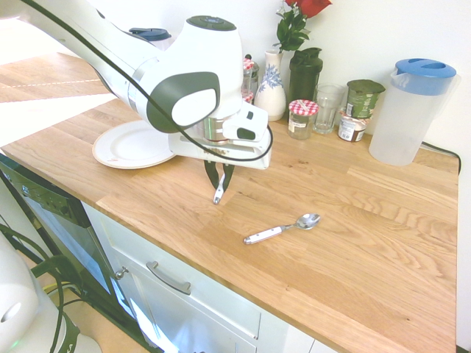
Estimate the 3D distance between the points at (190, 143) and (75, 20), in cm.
25.7
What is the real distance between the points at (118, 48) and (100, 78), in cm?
5.8
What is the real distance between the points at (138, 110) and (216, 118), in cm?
12.0
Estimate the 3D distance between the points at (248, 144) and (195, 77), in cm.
17.5
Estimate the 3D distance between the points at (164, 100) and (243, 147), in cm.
19.9
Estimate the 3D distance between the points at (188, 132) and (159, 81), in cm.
17.7
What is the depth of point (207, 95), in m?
0.383
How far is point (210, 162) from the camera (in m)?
0.576
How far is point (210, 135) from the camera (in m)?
0.482
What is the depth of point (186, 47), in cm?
36.6
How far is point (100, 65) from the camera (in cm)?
39.9
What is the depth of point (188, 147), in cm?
55.1
